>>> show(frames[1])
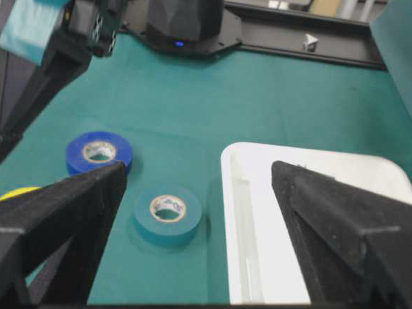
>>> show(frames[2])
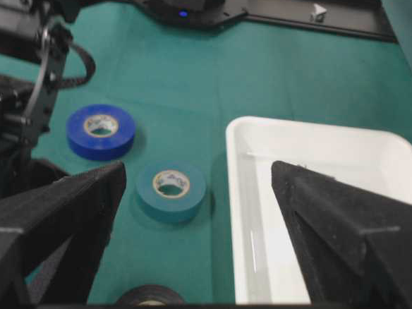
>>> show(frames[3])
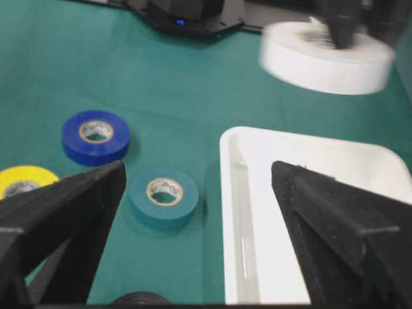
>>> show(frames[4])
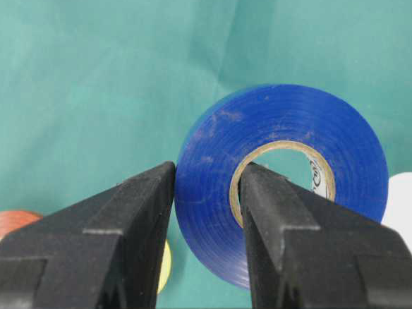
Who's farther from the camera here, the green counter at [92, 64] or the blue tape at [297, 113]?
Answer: The green counter.
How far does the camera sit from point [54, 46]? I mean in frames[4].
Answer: 15.0 inches.
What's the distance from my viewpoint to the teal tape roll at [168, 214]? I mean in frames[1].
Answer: 18.8 inches.
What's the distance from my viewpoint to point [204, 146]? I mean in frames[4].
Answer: 5.4 inches.
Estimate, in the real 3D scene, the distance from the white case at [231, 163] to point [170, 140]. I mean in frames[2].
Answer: 3.8 inches.
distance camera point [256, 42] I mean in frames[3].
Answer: 28.6 inches.
